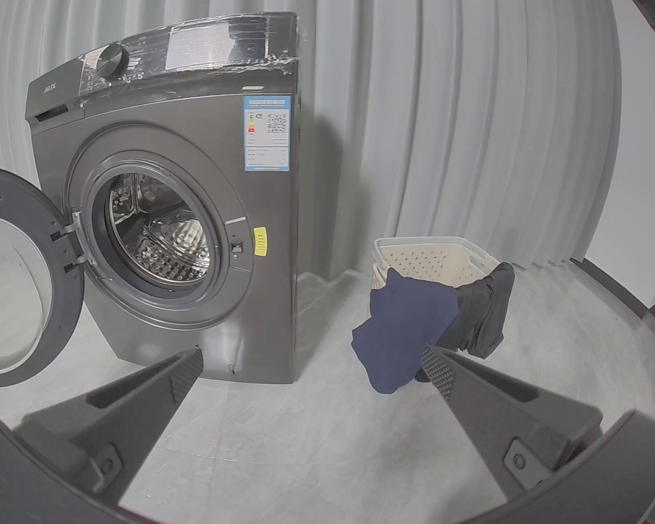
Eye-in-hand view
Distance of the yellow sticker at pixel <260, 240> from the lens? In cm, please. Around 38.4 cm
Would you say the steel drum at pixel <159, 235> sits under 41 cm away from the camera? No
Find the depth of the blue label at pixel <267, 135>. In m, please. Around 0.296 m
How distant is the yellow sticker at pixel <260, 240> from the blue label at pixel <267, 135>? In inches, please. Around 6.8 in
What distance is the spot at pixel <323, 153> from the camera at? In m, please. Around 0.826 m
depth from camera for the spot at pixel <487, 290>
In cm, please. Around 56.5 cm
